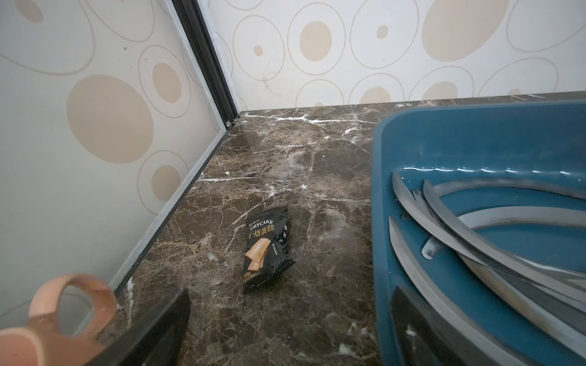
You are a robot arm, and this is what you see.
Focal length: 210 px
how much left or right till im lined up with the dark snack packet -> Something like 0.8 inches left.
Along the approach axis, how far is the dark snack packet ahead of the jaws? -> Roughly 2.8 inches.
